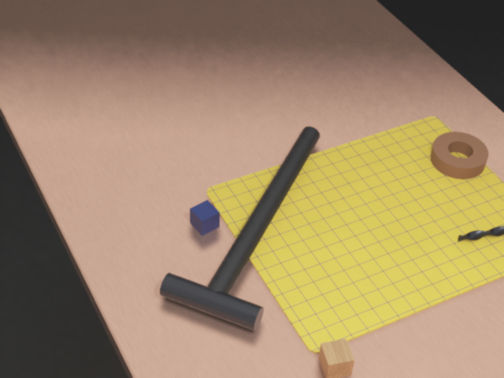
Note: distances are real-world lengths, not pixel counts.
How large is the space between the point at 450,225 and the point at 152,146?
0.388 m

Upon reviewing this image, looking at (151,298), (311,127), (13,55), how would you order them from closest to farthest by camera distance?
(151,298), (311,127), (13,55)

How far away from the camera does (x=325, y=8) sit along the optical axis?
53.18 inches

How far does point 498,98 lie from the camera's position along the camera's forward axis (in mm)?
2412

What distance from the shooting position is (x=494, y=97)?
7.921 feet

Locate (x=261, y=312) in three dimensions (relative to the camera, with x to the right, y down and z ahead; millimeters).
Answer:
(9, 129, 891)

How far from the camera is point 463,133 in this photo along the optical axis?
1108 millimetres

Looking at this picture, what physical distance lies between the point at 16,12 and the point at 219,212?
21.52 inches

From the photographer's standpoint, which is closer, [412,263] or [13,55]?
[412,263]

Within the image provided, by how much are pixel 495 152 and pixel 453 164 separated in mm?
87

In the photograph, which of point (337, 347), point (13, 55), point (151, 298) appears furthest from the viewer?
point (13, 55)

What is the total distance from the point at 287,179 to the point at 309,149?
6.9 cm

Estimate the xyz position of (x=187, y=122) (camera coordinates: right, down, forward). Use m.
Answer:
(-0.087, -0.089, 1.137)

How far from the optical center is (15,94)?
3.823 ft

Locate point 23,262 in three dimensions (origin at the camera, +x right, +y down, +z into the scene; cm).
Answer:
(-51.5, 16.6, 191.4)

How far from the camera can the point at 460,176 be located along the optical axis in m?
1.069

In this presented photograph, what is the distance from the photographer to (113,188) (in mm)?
1042

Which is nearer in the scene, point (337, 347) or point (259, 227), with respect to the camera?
point (337, 347)

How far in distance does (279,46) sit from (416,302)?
1.633ft

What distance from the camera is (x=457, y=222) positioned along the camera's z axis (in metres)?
1.018

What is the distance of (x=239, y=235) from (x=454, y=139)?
1.078 feet

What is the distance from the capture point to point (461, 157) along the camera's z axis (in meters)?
1.102

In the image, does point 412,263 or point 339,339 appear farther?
point 412,263
